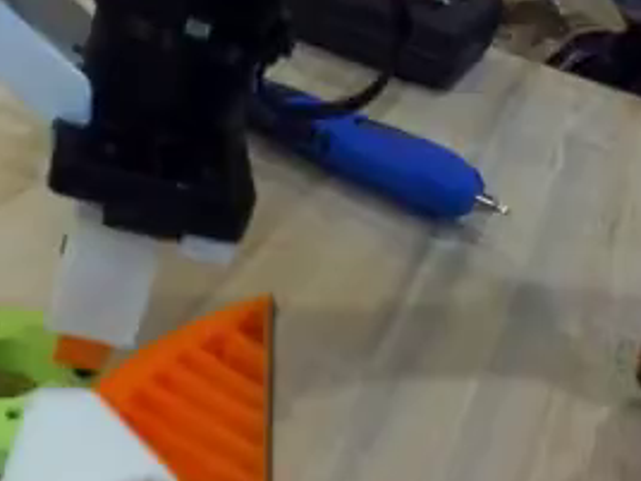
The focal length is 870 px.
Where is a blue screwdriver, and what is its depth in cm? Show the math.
Position in the image: (405, 166)
Edge pixels: (364, 188), (392, 128)
Size in the image = sqrt((392 - 364)**2 + (188 - 128)**2) = 66 px
True size ~ 4.4 cm
Distance = focal length * true size / size in the image = 870 * 4.4 / 66 = 58.0 cm
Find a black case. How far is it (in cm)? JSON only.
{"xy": [336, 3], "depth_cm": 77.7}
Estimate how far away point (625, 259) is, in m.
0.598
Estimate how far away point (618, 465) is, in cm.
42.5
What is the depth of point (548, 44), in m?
1.450
